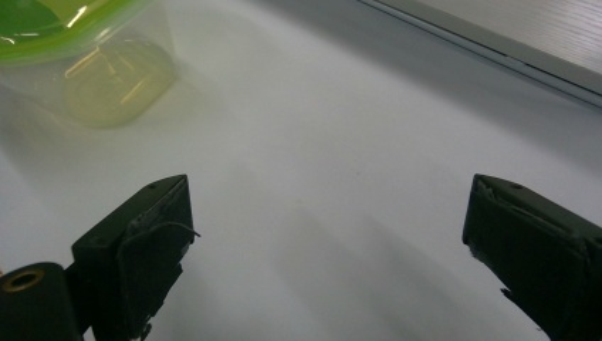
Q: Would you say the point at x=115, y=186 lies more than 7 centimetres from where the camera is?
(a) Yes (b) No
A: a
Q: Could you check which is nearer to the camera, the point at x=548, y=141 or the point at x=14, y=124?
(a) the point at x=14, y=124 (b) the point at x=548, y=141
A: b
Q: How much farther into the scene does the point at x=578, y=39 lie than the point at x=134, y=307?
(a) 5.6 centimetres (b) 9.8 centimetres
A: b
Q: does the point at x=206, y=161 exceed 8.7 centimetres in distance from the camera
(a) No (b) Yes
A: b
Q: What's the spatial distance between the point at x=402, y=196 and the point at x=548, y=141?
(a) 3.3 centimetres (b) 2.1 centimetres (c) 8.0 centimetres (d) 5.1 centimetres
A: c
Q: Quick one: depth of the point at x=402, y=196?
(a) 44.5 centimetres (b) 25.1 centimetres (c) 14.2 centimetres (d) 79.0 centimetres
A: c
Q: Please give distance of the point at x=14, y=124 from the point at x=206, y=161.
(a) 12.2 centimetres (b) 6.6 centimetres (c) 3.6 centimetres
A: a
